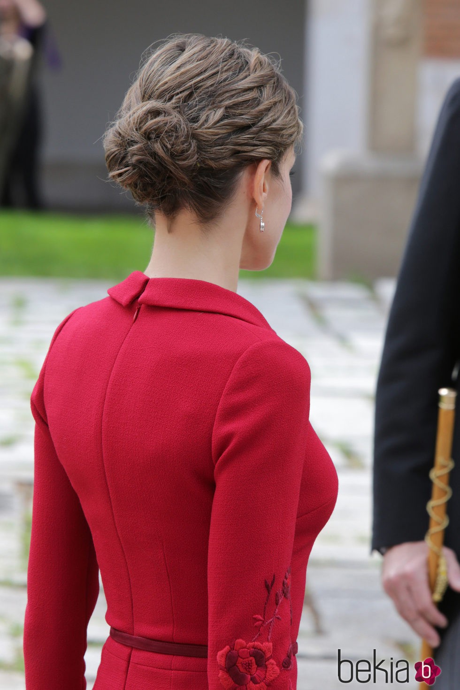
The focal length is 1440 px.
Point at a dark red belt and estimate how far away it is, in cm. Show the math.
Location: (164, 645)
Edges: (111, 637), (296, 653)
Size in the image = sqrt((296 - 111)**2 + (653 - 637)**2) = 186 px
Actual size ~ 20.1 cm
Depth = focal length * actual size / size in the image = 1440 * 20.1 / 186 = 155.6 cm
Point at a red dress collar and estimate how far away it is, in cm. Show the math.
Location: (185, 296)
Edges: (110, 288), (272, 328)
Size in the image = sqrt((272 - 110)**2 + (328 - 288)**2) = 167 px
Actual size ~ 17.9 cm
Depth = focal length * actual size / size in the image = 1440 * 17.9 / 167 = 154.3 cm
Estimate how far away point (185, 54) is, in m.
1.526
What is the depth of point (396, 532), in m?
1.998
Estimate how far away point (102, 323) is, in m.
1.581
